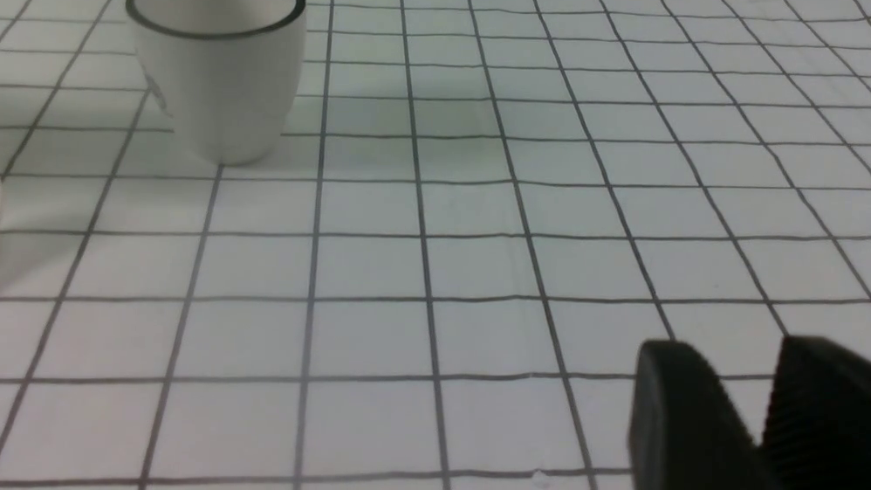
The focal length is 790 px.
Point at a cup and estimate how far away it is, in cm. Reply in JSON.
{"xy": [217, 15], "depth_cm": 38.2}
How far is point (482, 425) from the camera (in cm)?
27.7
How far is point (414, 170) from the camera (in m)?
0.395
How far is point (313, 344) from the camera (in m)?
0.301
